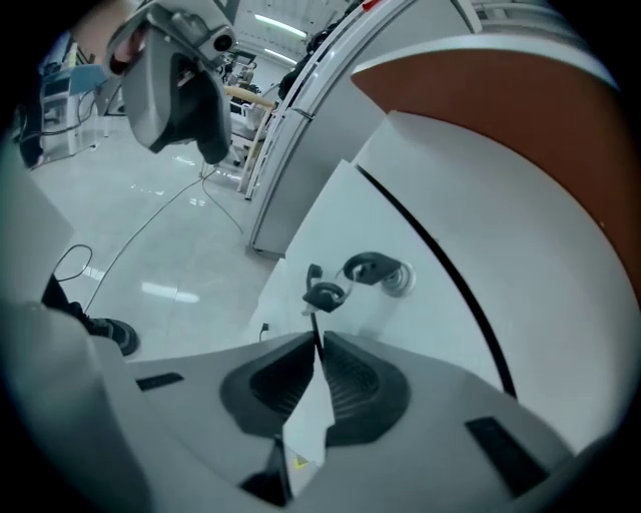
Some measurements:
what depth is pixel <194, 321> at
Measure in cm. 44.9 cm
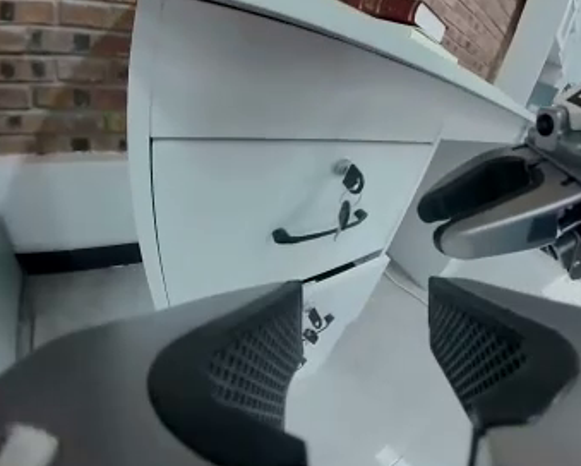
what depth is the dark curved metal handle at <314, 232> at
Measure in cm. 27.4 cm
